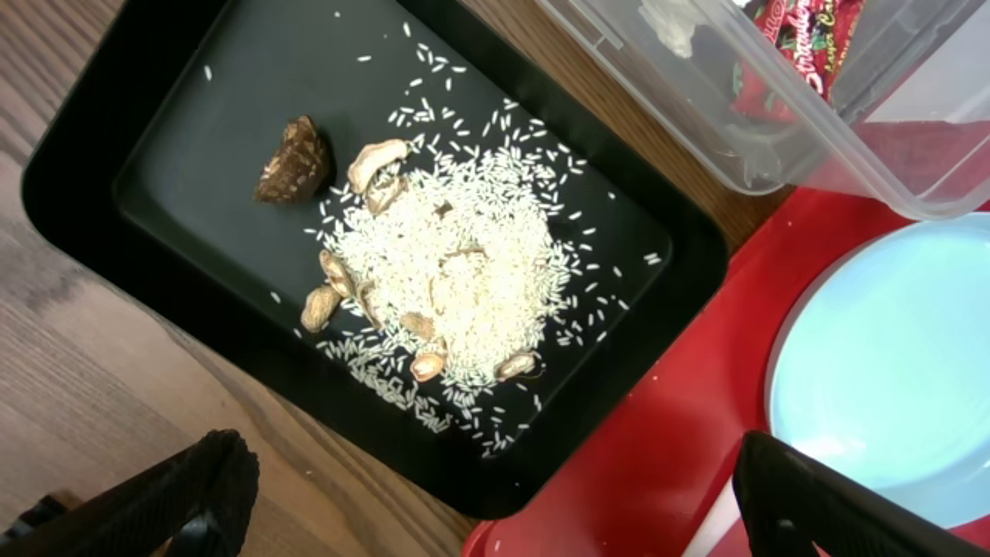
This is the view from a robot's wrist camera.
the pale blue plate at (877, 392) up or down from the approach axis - Down
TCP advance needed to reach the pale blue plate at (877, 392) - 15.9 centimeters
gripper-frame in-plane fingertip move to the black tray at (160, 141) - Left: 16.4 centimeters and up: 2.6 centimeters
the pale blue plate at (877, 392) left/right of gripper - Right
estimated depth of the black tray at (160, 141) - 24.4 centimeters
